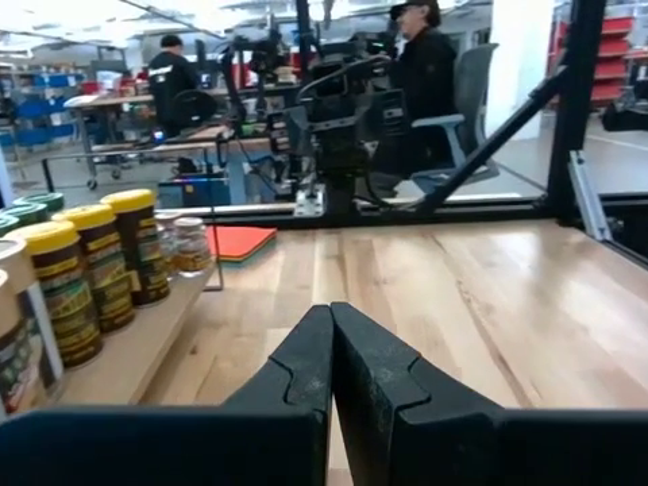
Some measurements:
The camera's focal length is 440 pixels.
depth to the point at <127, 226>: 39 cm
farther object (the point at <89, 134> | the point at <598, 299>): the point at <89, 134>
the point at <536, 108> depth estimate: 67 cm
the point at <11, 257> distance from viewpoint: 26 cm
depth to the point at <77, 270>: 32 cm
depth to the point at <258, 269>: 60 cm
